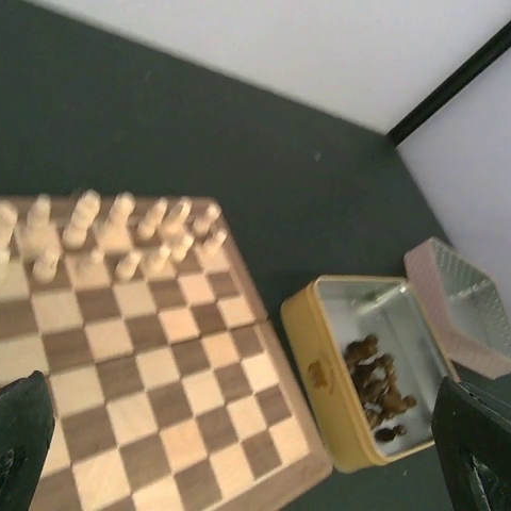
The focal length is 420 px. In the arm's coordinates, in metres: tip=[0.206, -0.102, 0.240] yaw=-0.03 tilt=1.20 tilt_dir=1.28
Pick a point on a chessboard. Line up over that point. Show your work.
Chessboard: at (179, 405)
Where the gripper would land: below the picture
Offset right in the picture ≈ 0.079 m
Offset up in the picture ≈ 0.074 m
Picture right, in the arm's axes = (cos(yaw), sin(yaw)) = (cos(-0.03), sin(-0.03)) = (1.000, -0.030)
Picture up, in the arm's axes = (-sin(yaw), cos(yaw)) = (0.030, 1.000)
Move = offset right × picture right + offset up × picture up = 0.079 × (1.000, -0.030) + 0.074 × (0.030, 1.000) = (0.081, 0.072) m
New position = tip + move = (0.206, -0.102) + (0.081, 0.072) = (0.287, -0.030) m
Distance to move = √(0.081² + 0.072²) = 0.108 m
Lined up before the move (within 0.02 m)? 0.108 ≥ 0.02, so no
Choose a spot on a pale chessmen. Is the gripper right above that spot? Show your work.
Pale chessmen: at (202, 223)
Where the gripper would land: below the picture
Offset right in the picture ≈ 0.079 m
Offset up in the picture ≈ 0.249 m
Picture right, in the arm's axes = (cos(yaw), sin(yaw)) = (cos(-0.03), sin(-0.03)) = (1.000, -0.030)
Picture up, in the arm's axes = (-sin(yaw), cos(yaw)) = (0.030, 1.000)
Move = offset right × picture right + offset up × picture up = 0.079 × (1.000, -0.030) + 0.249 × (0.030, 1.000) = (0.086, 0.247) m
New position = tip + move = (0.206, -0.102) + (0.086, 0.247) = (0.292, 0.145) m
Distance to move = √(0.086² + 0.247²) = 0.262 m
Lined up (within 0.02 m)? 0.262 ≥ 0.02, so no
